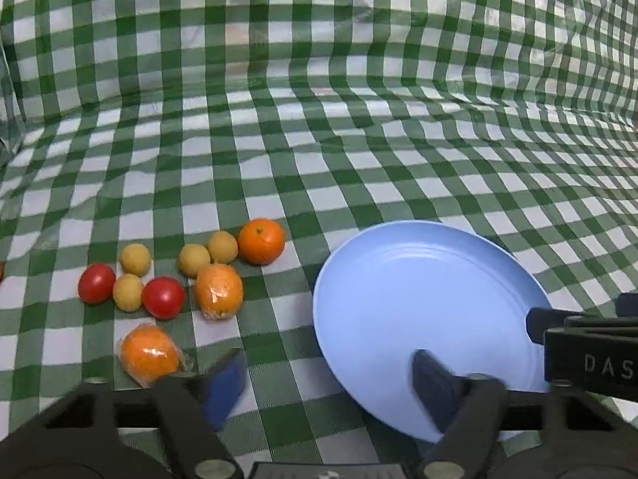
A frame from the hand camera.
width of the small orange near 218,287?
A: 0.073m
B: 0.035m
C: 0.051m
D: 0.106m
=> B
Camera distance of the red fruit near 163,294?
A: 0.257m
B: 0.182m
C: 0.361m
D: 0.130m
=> A
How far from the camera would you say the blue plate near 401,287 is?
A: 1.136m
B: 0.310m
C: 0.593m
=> B
